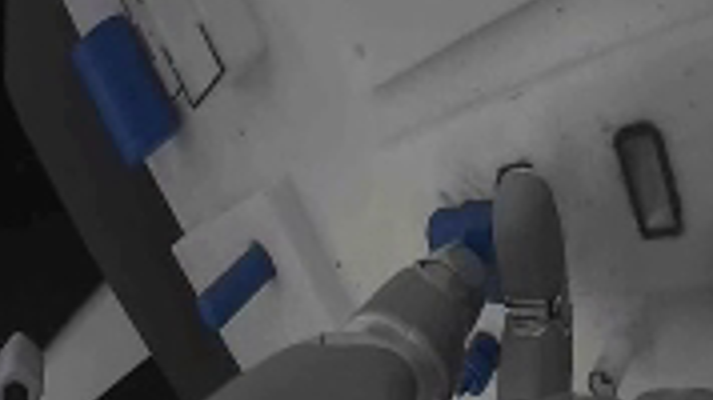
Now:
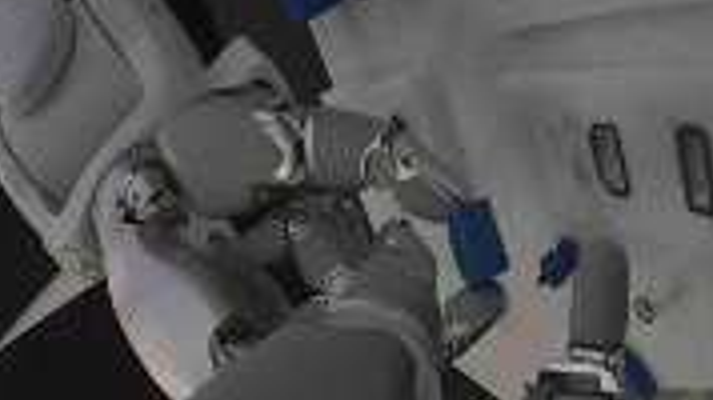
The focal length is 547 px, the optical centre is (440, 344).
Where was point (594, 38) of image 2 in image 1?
[484, 61]
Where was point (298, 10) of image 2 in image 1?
[133, 149]
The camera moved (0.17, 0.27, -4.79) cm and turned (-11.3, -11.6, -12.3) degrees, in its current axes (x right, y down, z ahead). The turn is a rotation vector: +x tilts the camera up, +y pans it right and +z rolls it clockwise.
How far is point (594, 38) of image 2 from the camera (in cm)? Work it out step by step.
In image 1: (484, 61)
Lens distortion: too large to triangulate
Estimated depth ~ 16.1 cm
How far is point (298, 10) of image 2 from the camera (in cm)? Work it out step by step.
In image 1: (133, 149)
Lens distortion: too large to triangulate
Estimated depth ~ 28.2 cm
